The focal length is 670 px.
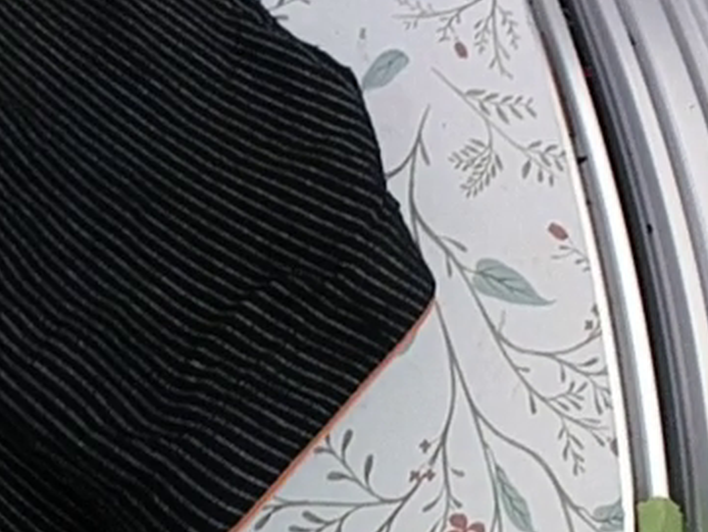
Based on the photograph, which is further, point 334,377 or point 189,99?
point 189,99

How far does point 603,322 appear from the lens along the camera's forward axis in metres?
0.252

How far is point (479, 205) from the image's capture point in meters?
0.257

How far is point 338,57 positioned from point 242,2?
4.7cm

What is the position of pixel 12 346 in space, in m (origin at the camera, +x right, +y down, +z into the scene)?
(-0.106, 0.026, 0.188)

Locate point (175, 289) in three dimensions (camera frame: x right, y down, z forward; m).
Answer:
(-0.059, 0.008, 0.217)

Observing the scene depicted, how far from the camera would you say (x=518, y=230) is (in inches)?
10.12

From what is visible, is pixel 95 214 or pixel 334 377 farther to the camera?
pixel 95 214

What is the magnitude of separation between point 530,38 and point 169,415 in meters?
0.221

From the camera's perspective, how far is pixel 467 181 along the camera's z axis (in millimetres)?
260

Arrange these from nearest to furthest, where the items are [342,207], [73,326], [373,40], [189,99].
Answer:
[73,326], [342,207], [189,99], [373,40]

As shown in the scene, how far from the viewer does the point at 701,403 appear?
0.819 feet

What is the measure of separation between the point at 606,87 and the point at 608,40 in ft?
0.087

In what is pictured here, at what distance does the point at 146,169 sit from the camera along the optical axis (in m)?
0.234

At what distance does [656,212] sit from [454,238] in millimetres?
96

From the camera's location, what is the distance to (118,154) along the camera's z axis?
23.6 cm

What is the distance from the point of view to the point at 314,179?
0.226m

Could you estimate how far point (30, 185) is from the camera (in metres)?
0.222

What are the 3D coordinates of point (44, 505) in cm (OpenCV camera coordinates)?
(-10.3, 8.3, 20.0)

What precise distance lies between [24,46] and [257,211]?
127 millimetres

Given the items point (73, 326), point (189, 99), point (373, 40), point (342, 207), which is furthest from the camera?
point (373, 40)

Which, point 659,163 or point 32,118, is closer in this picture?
point 32,118

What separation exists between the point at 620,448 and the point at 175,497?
16.6 cm
